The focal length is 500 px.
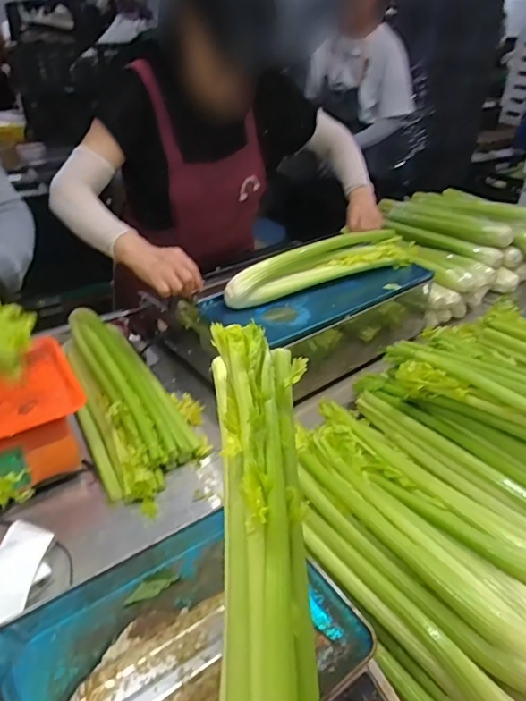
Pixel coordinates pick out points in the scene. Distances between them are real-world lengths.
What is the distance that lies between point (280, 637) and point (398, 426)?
560 millimetres

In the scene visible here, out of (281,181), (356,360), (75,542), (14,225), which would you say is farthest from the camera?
(281,181)

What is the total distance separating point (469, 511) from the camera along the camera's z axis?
0.670m

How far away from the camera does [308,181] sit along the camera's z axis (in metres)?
2.331

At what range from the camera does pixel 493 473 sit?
2.307 ft

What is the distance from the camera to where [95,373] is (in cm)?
92.7

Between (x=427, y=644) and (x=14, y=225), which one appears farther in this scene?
(x=14, y=225)

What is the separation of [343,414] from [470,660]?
41.8 centimetres

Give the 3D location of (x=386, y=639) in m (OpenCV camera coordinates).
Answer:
(0.133, 0.313, 0.543)

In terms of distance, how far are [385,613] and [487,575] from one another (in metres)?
0.128

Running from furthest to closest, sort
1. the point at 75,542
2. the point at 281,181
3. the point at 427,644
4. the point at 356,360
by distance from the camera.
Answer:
the point at 281,181
the point at 356,360
the point at 75,542
the point at 427,644

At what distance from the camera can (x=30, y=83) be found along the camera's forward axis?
2.239 meters

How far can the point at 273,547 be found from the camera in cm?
32.9

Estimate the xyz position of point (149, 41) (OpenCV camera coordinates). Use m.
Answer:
(-0.543, -1.482, 2.410)

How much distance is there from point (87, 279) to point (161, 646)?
1.401 m

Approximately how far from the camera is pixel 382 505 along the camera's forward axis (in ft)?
2.115

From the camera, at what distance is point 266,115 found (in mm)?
1073

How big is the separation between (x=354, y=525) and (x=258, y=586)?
0.332 metres

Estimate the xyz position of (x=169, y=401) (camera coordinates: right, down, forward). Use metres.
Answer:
(-0.167, 0.092, 0.898)

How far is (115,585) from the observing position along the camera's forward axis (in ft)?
1.802

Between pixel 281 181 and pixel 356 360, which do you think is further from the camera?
pixel 281 181

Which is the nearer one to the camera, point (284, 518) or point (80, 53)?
point (284, 518)

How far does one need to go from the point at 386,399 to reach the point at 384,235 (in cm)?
38.6
